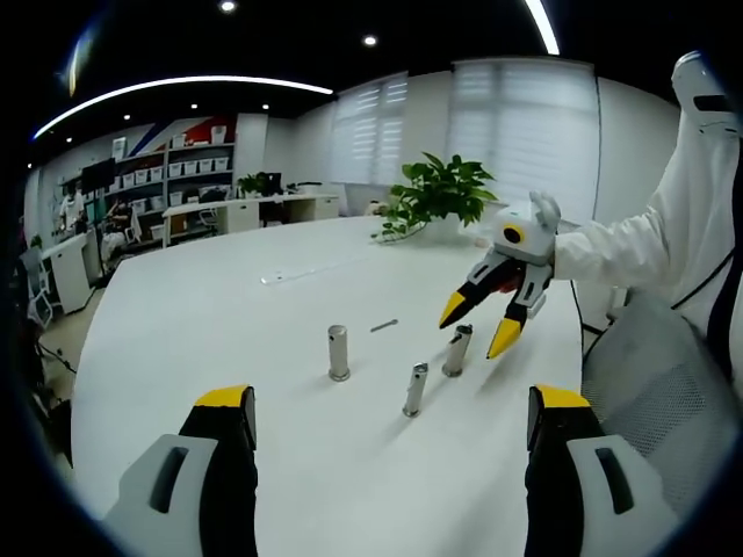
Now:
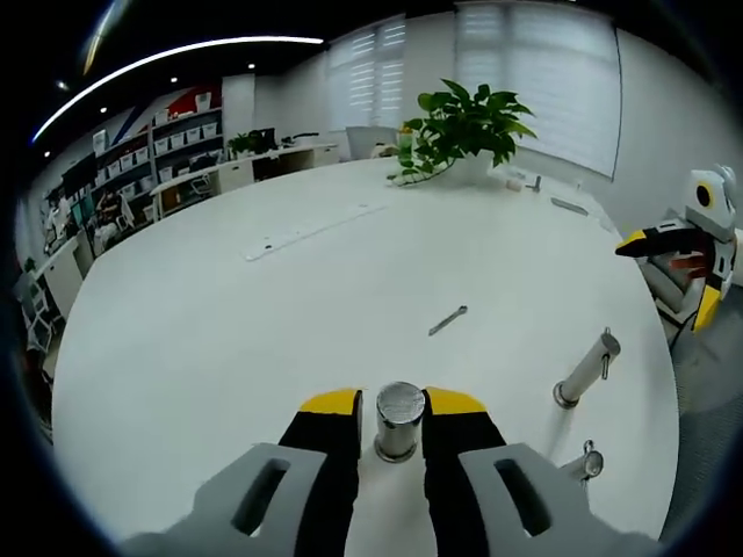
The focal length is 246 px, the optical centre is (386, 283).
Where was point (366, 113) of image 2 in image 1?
[366, 168]
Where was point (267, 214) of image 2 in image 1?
[276, 255]
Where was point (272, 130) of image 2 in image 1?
[279, 175]
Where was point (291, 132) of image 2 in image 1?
[297, 179]
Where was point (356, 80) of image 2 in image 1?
[360, 135]
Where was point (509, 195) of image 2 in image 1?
[474, 252]
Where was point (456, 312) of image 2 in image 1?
[390, 322]
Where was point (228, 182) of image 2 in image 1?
[235, 220]
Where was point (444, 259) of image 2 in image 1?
[393, 295]
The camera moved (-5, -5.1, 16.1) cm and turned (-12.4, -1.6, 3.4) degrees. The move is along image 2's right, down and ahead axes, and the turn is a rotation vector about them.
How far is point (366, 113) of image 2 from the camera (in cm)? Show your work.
Same point in image 1: (366, 168)
Lens distortion: too large to triangulate
Depth ≈ 288.7 cm
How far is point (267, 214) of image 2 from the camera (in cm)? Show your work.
Same point in image 1: (276, 255)
Lens distortion: too large to triangulate
Depth ≈ 46.6 cm
